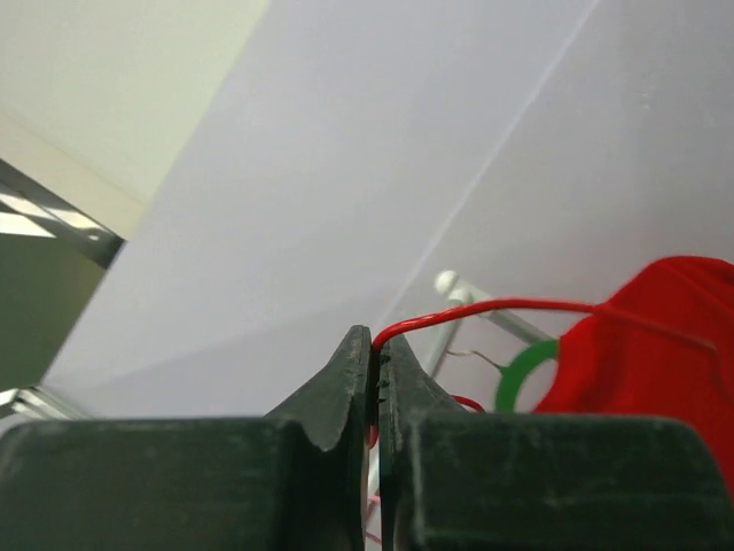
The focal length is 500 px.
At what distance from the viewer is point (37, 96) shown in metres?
0.79

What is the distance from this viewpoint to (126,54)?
765 millimetres

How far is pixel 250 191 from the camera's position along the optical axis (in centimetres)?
67.4

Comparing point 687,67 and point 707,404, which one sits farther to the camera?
point 687,67

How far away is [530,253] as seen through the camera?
2.089 feet

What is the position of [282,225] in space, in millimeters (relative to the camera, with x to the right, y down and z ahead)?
(-113, -67, 672)

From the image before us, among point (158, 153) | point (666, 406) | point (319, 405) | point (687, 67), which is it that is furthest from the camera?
point (158, 153)

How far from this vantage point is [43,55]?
2.569 feet

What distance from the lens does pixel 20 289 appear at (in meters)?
0.85

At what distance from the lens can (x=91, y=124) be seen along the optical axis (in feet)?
2.56

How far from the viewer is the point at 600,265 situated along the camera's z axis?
2.053 feet

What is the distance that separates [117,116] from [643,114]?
0.75 meters

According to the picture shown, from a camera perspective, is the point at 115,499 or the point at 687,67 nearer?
the point at 115,499

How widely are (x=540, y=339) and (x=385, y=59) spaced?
0.41m

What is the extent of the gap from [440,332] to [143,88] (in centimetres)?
60.8

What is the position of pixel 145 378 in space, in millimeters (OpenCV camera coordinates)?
(-310, 144, 698)

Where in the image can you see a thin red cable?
(492,308)

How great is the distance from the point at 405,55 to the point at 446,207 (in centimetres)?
20.4
